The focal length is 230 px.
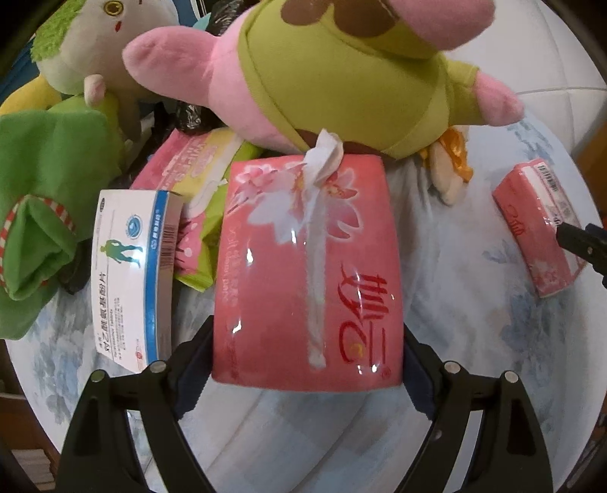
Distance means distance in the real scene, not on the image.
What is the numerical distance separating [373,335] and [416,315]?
0.230ft

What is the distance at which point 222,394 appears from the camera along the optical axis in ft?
0.398

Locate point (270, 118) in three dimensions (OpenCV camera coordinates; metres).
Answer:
(-0.016, -0.069, 0.101)

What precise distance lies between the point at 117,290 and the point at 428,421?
8.61 inches

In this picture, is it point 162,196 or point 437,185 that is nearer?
point 162,196

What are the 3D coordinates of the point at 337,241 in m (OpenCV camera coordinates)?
(0.013, -0.006, 0.091)

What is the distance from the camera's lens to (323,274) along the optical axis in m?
0.088

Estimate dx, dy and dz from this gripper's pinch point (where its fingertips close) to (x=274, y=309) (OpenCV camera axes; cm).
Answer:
(-1.0, -1.5, -4.5)

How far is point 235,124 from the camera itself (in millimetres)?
116

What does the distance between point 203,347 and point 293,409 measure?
0.240 feet

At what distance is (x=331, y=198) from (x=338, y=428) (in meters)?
0.130

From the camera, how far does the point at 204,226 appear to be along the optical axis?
130 millimetres

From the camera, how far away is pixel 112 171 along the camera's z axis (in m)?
0.130

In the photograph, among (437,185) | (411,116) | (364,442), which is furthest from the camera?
(437,185)

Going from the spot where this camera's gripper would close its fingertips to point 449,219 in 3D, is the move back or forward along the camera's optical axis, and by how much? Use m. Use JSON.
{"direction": "forward", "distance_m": 0.027}

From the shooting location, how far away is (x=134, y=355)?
11.3cm

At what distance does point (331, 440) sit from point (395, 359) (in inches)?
3.18

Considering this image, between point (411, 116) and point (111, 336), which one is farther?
point (111, 336)

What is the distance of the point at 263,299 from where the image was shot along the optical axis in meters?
0.087

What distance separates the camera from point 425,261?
145 millimetres

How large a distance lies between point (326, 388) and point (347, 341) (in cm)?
1.9

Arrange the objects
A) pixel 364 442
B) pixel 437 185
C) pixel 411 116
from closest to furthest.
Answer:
pixel 411 116 < pixel 364 442 < pixel 437 185

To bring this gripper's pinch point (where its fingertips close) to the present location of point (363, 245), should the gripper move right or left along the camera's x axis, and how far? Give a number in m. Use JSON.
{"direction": "right", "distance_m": 0.024}

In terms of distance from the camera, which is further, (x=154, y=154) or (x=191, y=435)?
(x=154, y=154)

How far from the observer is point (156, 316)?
0.113m

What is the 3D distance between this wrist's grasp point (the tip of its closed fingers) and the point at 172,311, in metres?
0.092

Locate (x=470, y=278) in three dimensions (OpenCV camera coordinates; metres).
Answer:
(0.124, 0.016, 0.141)
